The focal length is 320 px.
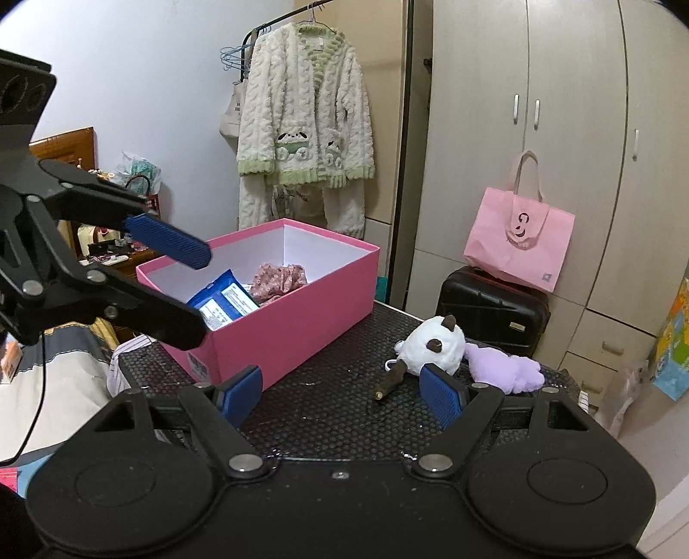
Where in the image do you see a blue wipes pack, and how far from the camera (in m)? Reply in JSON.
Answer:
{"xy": [224, 301], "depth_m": 0.405}

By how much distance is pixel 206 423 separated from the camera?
0.232 feet

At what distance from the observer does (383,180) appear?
1.323 m

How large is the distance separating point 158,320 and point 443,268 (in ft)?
3.886

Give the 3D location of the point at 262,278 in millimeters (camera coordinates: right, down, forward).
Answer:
(-108, -28, 442)

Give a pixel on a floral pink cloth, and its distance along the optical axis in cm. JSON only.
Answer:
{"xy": [280, 277], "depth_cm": 46.0}

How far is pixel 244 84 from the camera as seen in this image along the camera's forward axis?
1.197 m

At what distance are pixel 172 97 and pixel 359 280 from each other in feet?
4.666

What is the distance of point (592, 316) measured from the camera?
0.870 m

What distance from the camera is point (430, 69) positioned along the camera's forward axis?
1.127 meters

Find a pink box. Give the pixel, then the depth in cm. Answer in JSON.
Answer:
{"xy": [293, 318], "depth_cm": 34.8}

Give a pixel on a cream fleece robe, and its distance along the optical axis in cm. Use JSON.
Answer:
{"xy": [306, 124], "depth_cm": 101.7}

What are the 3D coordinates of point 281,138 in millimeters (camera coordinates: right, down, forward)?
(-203, -559, 1005)

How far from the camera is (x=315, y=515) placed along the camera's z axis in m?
0.044

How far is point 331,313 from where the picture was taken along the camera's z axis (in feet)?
1.349

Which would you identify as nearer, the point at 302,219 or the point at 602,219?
the point at 602,219

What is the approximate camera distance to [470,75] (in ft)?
2.724

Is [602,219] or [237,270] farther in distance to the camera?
[602,219]

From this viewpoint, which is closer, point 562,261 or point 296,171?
point 562,261

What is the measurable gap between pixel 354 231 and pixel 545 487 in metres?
1.449

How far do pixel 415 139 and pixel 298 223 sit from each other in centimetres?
99.4
